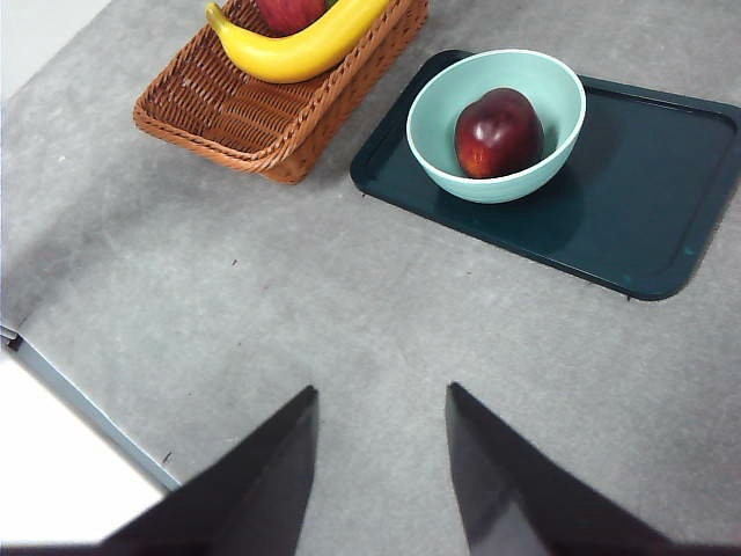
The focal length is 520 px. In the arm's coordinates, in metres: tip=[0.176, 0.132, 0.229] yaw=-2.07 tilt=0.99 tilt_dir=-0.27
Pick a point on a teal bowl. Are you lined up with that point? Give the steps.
Teal bowl: at (544, 174)
Going straight down, the gripper lands at: (502, 528)
Gap right in the picture ≈ 0.058 m
Gap up in the picture ≈ 0.198 m
Picture right, in the arm's axes = (cos(yaw), sin(yaw)) = (cos(-2.07), sin(-2.07)) = (-0.479, -0.878)
Picture up, in the arm's axes = (-sin(yaw), cos(yaw)) = (0.878, -0.479)
Move = gap right × picture right + gap up × picture up = 0.058 × (-0.479, -0.878) + 0.198 × (0.878, -0.479) = (0.146, -0.146) m
Target = tip + move = (0.176, 0.132) + (0.146, -0.146) = (0.322, -0.014) m
Distance to move = √(0.146² + (-0.146)²) = 0.206 m
Lined up (within 0.02 m)? 0.206 ≥ 0.02, so no
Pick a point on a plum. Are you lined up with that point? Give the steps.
Plum: at (498, 130)
Going straight down, the gripper lands at: (502, 528)
Gap right in the picture ≈ 0.035 m
Gap up in the picture ≈ 0.231 m
Picture right, in the arm's axes = (cos(yaw), sin(yaw)) = (cos(-2.07), sin(-2.07)) = (-0.479, -0.878)
Picture up, in the arm's axes = (-sin(yaw), cos(yaw)) = (0.878, -0.479)
Move = gap right × picture right + gap up × picture up = 0.035 × (-0.479, -0.878) + 0.231 × (0.878, -0.479) = (0.186, -0.141) m
Target = tip + move = (0.176, 0.132) + (0.186, -0.141) = (0.362, -0.009) m
Distance to move = √(0.186² + (-0.141)²) = 0.233 m
Lined up (within 0.02 m)? 0.233 ≥ 0.02, so no
